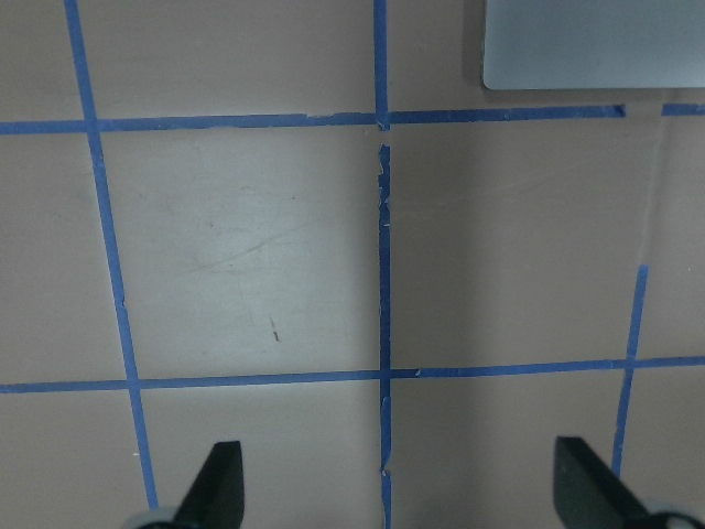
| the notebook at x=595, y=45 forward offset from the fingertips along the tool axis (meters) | 0.274 |
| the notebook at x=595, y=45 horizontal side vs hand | right |
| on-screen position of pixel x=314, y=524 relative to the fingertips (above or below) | below |
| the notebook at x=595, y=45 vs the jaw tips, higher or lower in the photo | higher |
